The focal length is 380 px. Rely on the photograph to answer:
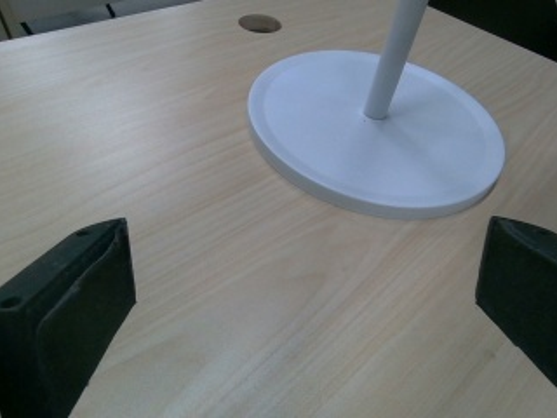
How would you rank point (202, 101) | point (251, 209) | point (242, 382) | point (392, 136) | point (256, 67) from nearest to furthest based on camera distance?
point (242, 382)
point (251, 209)
point (392, 136)
point (202, 101)
point (256, 67)

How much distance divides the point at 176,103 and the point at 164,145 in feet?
0.174

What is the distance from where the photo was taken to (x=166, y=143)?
27.5cm

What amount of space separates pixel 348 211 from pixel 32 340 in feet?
0.696

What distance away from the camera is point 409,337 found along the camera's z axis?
0.198 metres

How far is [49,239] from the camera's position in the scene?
21.2cm

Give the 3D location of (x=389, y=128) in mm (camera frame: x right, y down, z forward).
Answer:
(88, -64, 302)

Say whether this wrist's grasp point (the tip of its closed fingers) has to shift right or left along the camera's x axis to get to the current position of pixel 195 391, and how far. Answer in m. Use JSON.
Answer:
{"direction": "left", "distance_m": 0.044}

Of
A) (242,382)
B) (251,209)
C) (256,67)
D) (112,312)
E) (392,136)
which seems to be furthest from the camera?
(256,67)

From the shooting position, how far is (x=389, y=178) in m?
0.263

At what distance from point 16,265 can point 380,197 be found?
0.217 metres

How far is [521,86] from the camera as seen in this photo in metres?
0.397

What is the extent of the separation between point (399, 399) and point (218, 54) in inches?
12.98

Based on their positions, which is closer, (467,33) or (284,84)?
(284,84)

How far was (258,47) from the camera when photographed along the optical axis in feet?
1.280

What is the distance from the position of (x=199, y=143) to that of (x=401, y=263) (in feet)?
0.537

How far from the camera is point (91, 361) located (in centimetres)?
7.4

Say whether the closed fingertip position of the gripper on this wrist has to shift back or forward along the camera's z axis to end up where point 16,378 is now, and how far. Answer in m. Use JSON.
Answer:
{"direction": "back", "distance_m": 0.054}

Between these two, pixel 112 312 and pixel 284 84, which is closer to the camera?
pixel 112 312

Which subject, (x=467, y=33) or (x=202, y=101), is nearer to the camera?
(x=202, y=101)

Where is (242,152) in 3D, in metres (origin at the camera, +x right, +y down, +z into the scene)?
(-0.026, -0.042, 0.278)

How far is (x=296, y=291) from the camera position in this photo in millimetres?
208

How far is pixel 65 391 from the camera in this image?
6.6 centimetres

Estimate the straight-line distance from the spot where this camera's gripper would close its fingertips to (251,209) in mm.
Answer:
132

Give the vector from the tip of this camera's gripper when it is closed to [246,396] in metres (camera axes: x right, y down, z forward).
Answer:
(-0.021, 0.077, 0.056)

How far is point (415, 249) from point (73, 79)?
0.303m

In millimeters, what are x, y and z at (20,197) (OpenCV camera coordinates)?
(-160, -7, 228)
